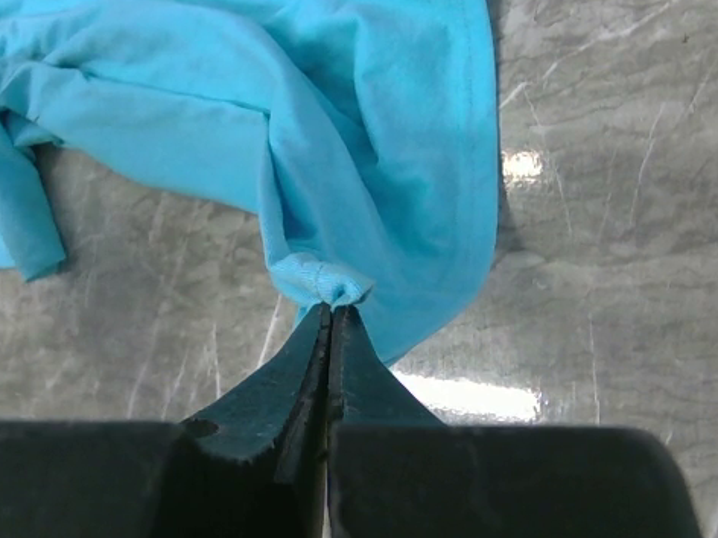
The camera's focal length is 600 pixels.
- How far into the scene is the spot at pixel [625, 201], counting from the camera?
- approximately 23.6 centimeters
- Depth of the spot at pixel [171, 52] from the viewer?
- approximately 32.5 centimeters
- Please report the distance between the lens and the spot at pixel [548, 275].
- approximately 25.3 centimeters
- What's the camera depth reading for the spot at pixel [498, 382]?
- approximately 26.5 centimeters
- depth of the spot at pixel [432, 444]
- approximately 3.4 centimeters
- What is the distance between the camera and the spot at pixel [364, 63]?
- approximately 26.9 centimeters
